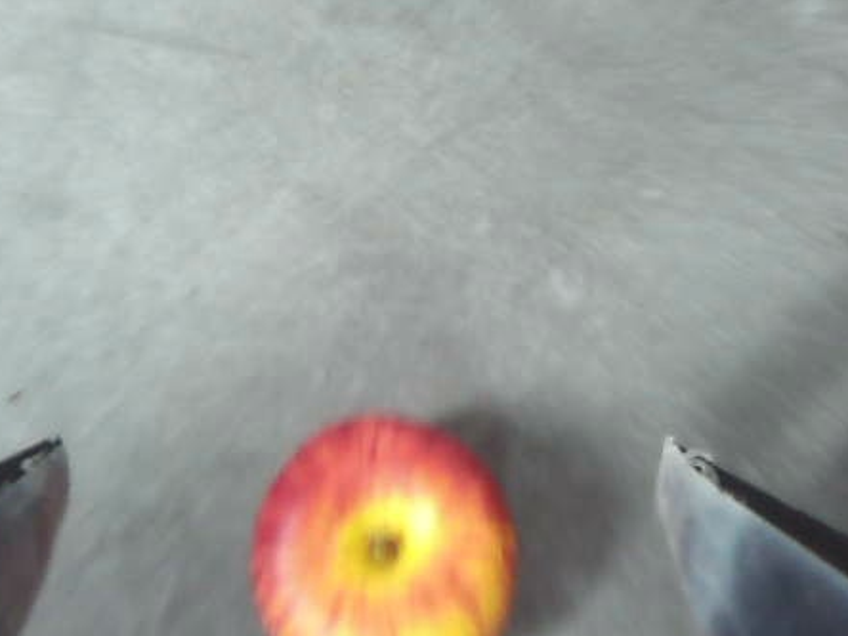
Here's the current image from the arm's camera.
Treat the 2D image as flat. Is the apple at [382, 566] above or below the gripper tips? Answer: below
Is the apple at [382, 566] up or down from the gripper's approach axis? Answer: down
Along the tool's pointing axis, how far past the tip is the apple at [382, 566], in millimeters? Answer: roughly 54 millimeters
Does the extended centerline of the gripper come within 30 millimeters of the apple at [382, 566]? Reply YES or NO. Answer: NO
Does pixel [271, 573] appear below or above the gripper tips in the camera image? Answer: below
